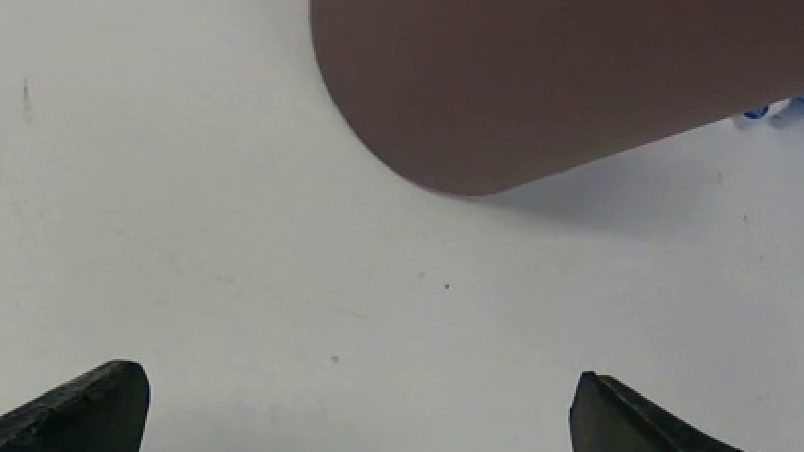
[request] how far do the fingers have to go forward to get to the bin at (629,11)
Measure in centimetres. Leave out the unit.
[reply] 14.0
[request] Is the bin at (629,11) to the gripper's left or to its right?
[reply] right
